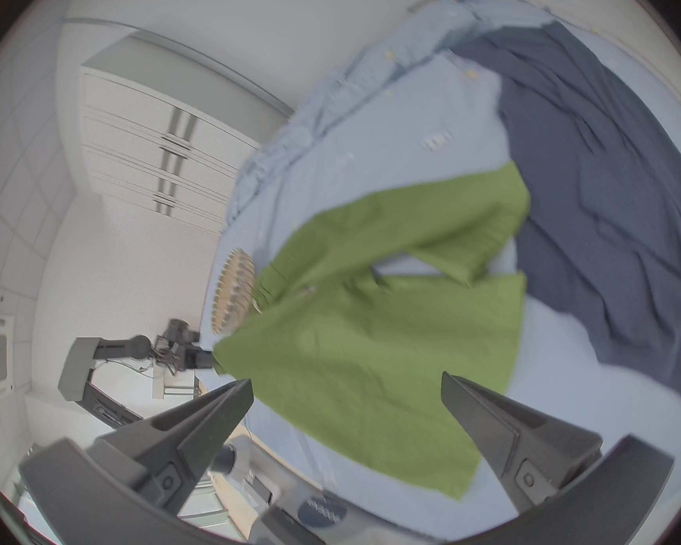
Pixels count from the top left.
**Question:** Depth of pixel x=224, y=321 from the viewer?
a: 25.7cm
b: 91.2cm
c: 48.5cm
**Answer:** c: 48.5cm

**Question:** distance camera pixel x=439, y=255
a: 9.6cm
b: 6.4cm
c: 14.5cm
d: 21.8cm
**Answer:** d: 21.8cm

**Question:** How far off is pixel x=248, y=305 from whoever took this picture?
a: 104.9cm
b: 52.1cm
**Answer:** b: 52.1cm

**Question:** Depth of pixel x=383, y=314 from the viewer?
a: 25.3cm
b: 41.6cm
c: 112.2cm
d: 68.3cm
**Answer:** a: 25.3cm

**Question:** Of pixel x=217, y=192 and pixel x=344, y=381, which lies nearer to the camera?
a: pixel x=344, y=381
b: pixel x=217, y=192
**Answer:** a: pixel x=344, y=381

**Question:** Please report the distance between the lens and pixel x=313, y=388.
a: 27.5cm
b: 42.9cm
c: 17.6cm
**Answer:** a: 27.5cm

